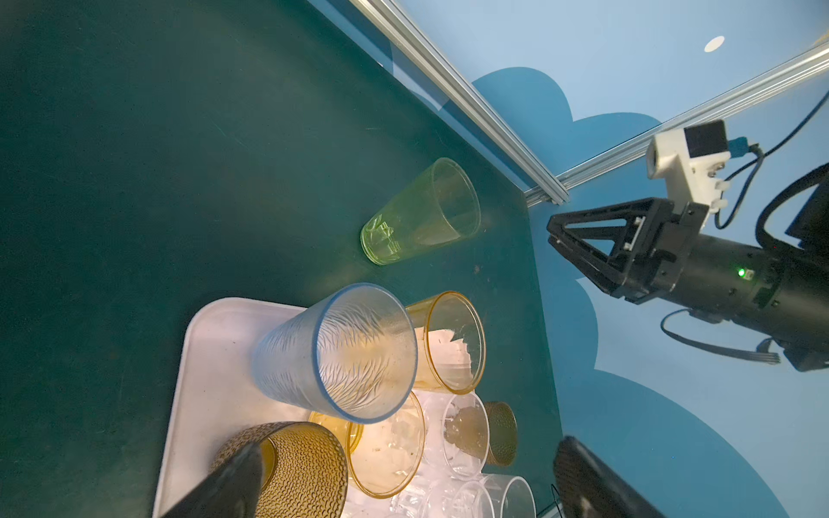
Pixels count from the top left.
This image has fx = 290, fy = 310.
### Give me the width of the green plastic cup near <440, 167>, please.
about 7.1 cm

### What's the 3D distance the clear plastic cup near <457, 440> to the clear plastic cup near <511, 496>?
about 9.9 cm

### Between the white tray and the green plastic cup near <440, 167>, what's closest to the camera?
the white tray

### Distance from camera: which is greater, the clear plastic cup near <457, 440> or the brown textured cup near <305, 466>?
the clear plastic cup

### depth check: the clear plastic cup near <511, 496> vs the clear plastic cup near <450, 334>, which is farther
the clear plastic cup near <511, 496>

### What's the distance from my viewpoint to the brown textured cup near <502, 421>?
about 38.4 cm

